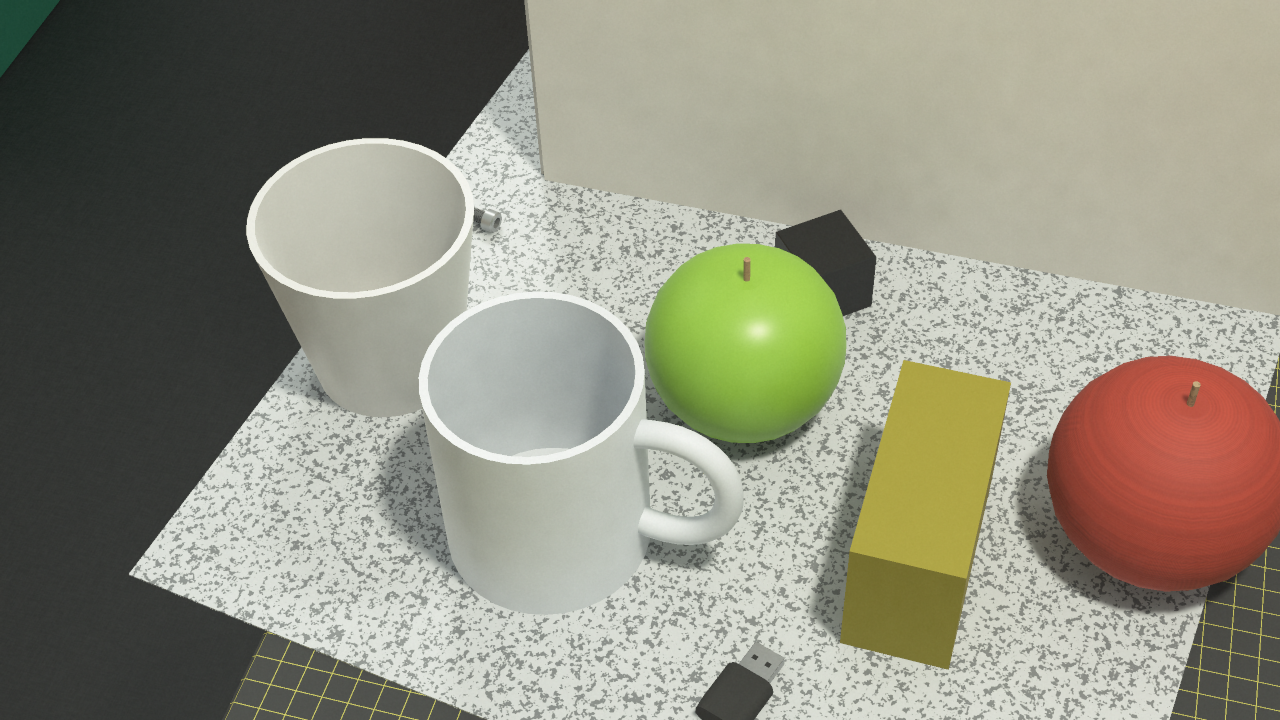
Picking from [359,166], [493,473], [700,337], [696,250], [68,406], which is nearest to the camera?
[493,473]

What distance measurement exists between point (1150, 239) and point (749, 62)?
17.4 centimetres

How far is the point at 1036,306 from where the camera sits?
2.384 feet

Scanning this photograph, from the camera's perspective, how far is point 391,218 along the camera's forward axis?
27.68 inches

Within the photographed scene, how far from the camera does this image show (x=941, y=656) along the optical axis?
2.011 ft

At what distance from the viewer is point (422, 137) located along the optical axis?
1.93m

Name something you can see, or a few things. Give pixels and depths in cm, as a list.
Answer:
- plug [742, 686]: 60.6 cm
- cup [366, 244]: 71.0 cm

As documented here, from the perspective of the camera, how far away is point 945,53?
670 millimetres

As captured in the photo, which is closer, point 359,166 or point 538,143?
point 359,166

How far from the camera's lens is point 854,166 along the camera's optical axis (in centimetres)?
72.5

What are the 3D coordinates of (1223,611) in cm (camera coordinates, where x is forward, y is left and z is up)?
(63.1, -20.6, -8.9)

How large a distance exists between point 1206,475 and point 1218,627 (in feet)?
0.24

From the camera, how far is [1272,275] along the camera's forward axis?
0.70 metres

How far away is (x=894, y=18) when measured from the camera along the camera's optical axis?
66.5 cm

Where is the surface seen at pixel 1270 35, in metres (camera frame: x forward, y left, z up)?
(0.624, -0.220, 0.113)

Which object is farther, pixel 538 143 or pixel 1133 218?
pixel 538 143

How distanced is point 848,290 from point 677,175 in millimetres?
95

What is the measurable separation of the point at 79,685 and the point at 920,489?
1.08m
